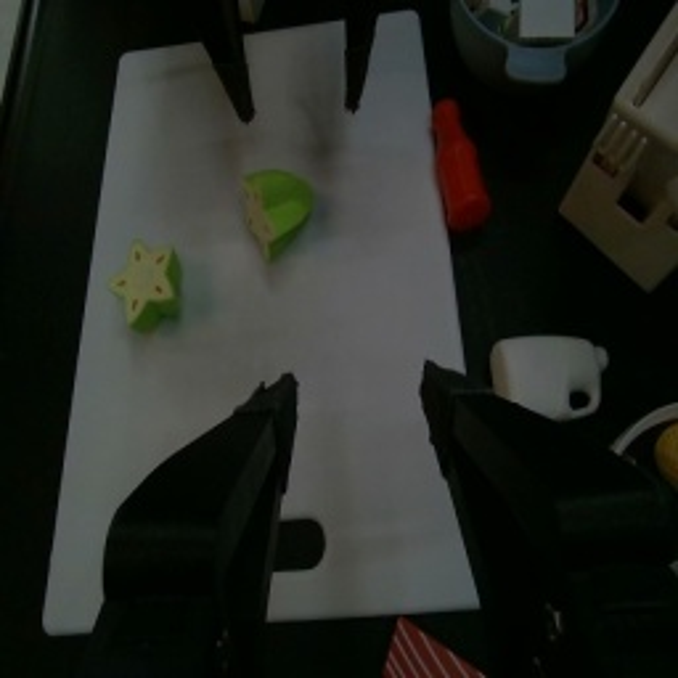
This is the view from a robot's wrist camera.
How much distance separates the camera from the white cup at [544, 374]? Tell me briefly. 0.233 m, roughly.
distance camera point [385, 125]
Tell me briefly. 0.315 m.
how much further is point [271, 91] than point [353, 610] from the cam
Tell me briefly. Approximately 0.117 m.
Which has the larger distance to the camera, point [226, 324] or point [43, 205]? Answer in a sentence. Point [43, 205] is further.
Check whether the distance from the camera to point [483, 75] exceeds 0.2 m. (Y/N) Y
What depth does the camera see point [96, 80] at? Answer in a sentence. Its depth is about 0.358 m.
